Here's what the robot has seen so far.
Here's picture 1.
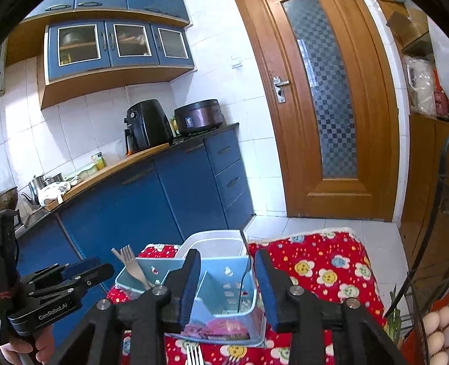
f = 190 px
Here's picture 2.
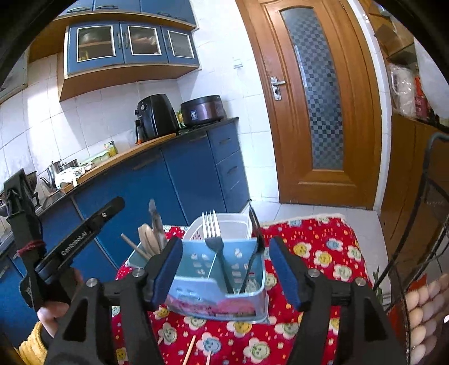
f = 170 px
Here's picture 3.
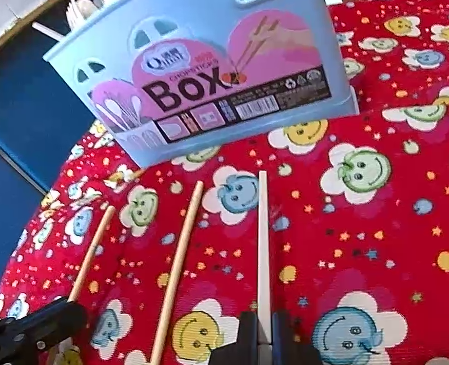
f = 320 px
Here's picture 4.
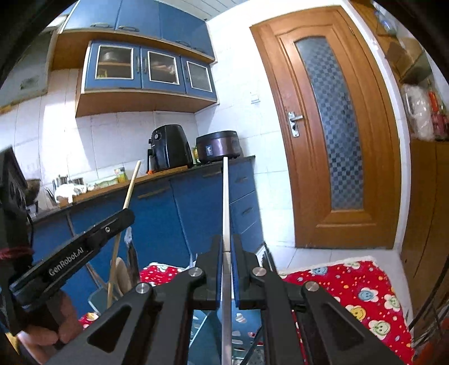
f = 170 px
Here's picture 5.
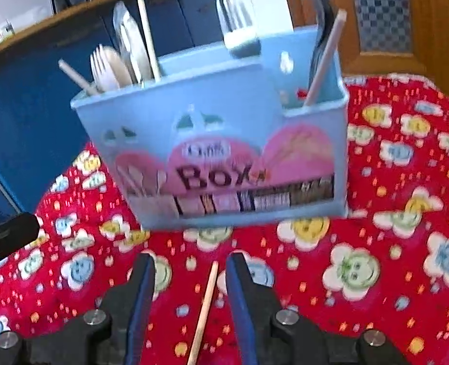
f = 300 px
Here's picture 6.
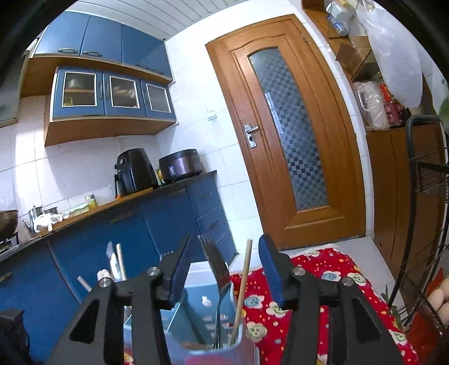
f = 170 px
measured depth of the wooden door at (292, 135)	1.10 m
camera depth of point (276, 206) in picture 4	1.34 m
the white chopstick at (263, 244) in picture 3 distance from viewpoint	0.15 m
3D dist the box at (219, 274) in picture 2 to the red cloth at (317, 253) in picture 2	0.22 m
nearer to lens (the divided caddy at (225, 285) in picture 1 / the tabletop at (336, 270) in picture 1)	The divided caddy
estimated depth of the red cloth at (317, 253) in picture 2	0.30 m
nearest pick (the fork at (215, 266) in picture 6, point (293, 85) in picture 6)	The fork at (215, 266) in picture 6
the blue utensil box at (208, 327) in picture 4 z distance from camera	0.12 m
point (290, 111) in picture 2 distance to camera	1.06 m
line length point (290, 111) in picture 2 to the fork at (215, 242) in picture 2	1.16 m
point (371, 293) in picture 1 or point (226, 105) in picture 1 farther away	Point (226, 105) in picture 1
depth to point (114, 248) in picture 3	0.22 m
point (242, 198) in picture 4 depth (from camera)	1.21 m
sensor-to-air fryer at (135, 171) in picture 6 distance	0.92 m
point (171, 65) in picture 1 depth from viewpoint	1.14 m
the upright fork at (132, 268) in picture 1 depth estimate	0.25 m
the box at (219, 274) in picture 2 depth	0.22 m
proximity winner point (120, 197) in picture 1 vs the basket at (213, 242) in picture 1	The basket at (213, 242) in picture 1
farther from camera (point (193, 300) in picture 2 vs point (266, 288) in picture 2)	Point (266, 288) in picture 2
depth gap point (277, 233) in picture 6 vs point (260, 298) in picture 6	1.05 m
